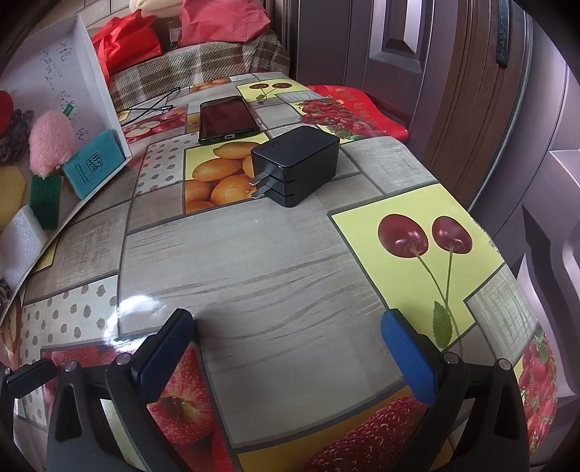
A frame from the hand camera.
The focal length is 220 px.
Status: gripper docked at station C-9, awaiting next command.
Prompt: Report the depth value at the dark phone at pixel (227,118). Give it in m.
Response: 0.253m

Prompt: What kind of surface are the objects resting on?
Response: They are on a table covered with a fruit-print cloth in a patchwork of tile-like panels.

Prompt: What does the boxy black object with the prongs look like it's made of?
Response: Its body looks like black plastic, and its prongs look like metal.

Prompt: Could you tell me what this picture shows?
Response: Black gripper fingers reach over a table with a patterned covering, where a small black block with metal prongs and a dark phone lie near a white container of assorted items.

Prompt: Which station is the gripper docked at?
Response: The gripper is docked at station C-9.

